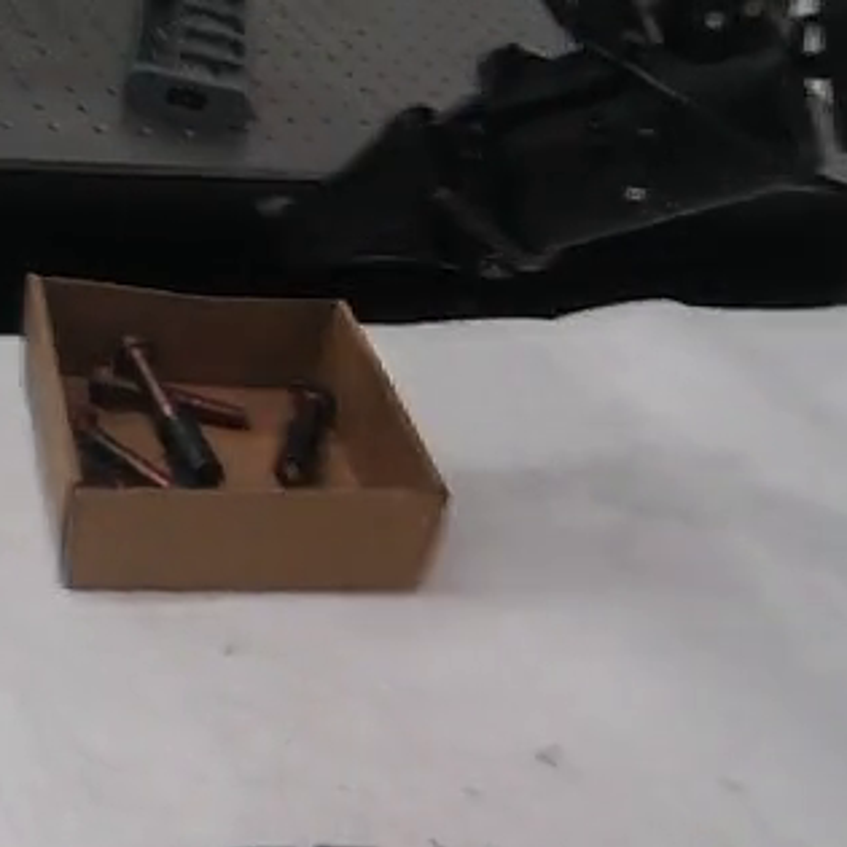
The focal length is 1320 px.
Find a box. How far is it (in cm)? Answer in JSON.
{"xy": [248, 539], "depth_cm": 50.4}
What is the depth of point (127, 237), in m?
0.684
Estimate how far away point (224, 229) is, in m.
0.705
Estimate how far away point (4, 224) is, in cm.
65.3
